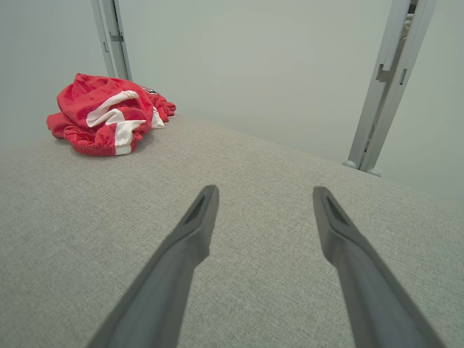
Let me know the depth of the garment seen at (109, 114). Round it.
The garment seen at (109, 114) has a depth from the camera of 38cm.
how wide would u say the garment seen at (109, 114) is
Round it.
The garment seen at (109, 114) is approximately 16cm in width.
